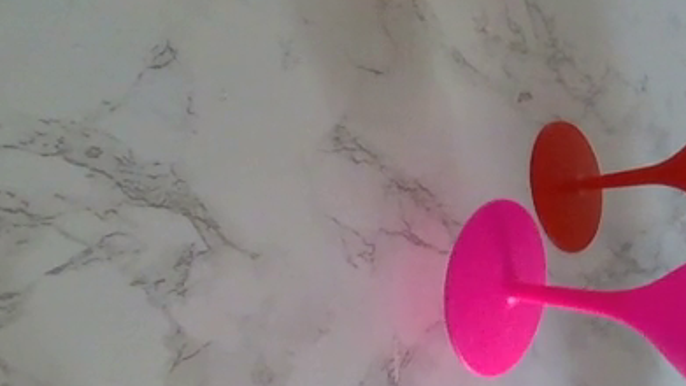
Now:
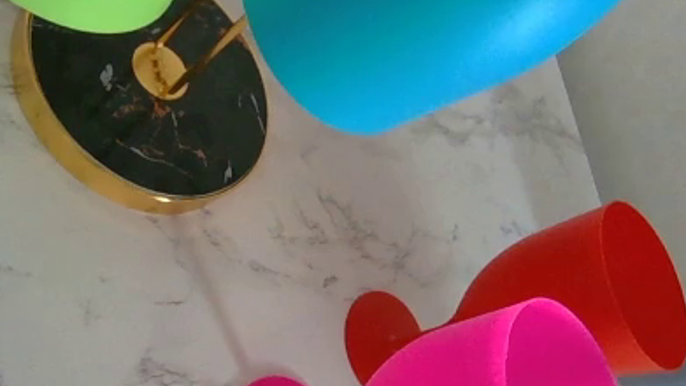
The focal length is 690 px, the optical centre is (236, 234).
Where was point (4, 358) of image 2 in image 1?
[196, 80]
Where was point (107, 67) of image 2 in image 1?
out of view
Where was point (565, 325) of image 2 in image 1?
out of view
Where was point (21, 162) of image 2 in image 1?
out of view
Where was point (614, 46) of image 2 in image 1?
out of view
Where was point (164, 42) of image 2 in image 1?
out of view
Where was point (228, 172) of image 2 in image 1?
out of view
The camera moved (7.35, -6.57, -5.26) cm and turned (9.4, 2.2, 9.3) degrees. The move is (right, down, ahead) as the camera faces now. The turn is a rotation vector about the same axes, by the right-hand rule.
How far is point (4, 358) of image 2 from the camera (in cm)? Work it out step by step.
Match in image 1: (196, 80)
Lens distortion: small
With the camera's turn undone = (196, 80) rotated by (-9.4, -2.2, -9.3) degrees = (156, 205)
Disparity in y = 205 − 358 = -153 px
Pixels from centre = 205 − 234 = -29 px
Depth = (focal length × move down − pixels from centre × move ahead) ÷ disparity = (690 × (-6.57) − (-29) × (-5.26)) ÷ (-153) = (-4533.3 − 152.54) ÷ (-153) = -4685.84 ÷ (-153) = 30.6 cm
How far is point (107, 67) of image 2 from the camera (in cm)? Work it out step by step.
Match in image 1: out of view, so can't triangulate
Depth ≈ 36.2 cm
